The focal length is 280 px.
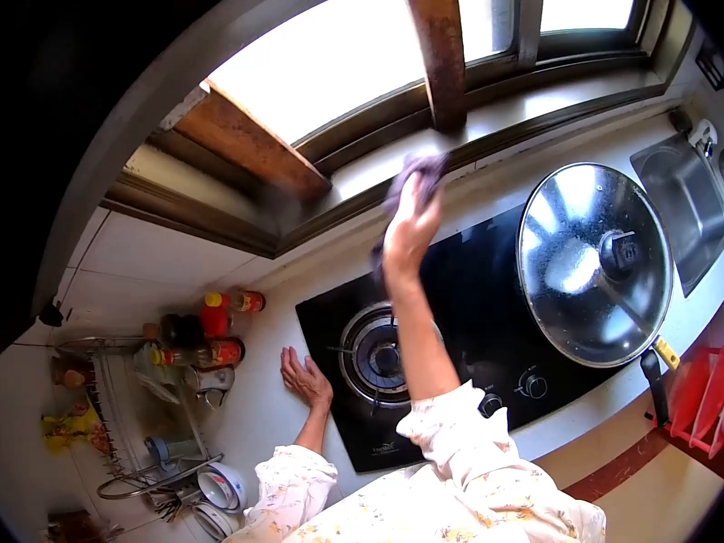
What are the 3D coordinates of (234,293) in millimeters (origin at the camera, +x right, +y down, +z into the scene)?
(-285, 48, 577)

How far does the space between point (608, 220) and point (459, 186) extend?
0.288 m

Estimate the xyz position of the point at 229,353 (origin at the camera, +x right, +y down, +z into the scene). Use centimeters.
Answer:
(-30.8, 19.1, 58.1)

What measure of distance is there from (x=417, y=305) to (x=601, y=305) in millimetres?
275

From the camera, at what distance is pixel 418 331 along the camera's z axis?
321mm

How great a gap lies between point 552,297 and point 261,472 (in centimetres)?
49.4

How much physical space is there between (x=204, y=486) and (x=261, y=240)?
77.4cm

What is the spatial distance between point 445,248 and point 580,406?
498mm

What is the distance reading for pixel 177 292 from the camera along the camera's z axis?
21.97 inches

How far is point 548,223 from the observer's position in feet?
1.488

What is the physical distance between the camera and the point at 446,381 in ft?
1.040

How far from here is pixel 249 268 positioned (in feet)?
1.870

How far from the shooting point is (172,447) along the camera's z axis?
1.668 feet

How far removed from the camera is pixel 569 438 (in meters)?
0.388

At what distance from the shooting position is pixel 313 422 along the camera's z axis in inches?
18.56

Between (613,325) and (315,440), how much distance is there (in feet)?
1.724

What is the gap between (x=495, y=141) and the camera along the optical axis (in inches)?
14.67

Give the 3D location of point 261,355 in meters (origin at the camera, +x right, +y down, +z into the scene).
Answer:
(-0.243, 0.204, 0.628)
